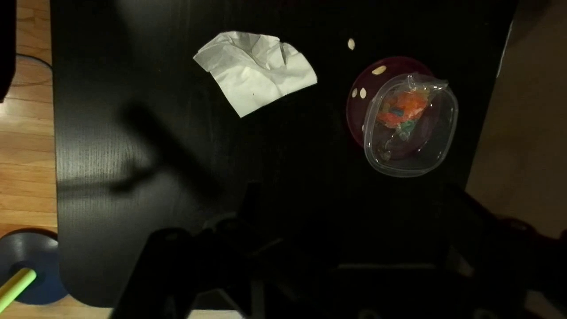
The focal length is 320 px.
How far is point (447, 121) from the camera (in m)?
0.577
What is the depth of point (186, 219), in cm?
63.2
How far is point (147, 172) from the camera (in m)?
0.598
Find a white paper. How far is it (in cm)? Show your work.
Pixel: (258, 68)
Edge pixels: (228, 32), (280, 97)
Size in pixels = √((280 - 228)² + (97 - 32)²) = 83 px
Real size ≈ 14.0 cm
Distance = focal length · real size / size in pixels = 320 · 14.0 / 83 = 54.0 cm
